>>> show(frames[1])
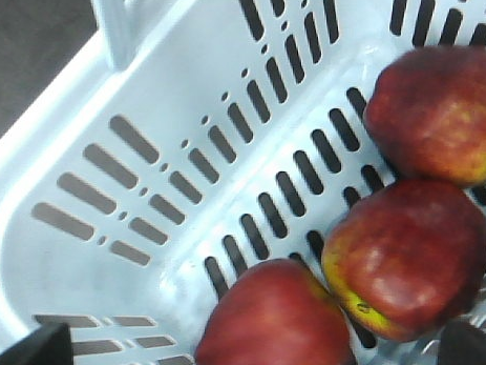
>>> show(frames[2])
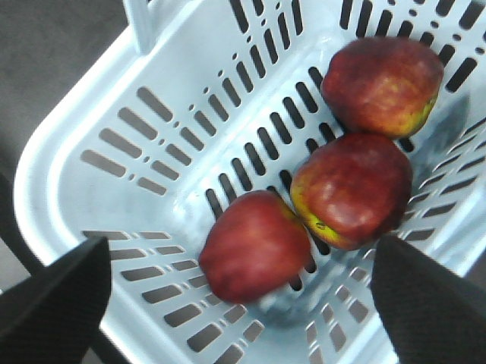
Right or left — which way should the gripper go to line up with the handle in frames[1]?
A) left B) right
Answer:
A
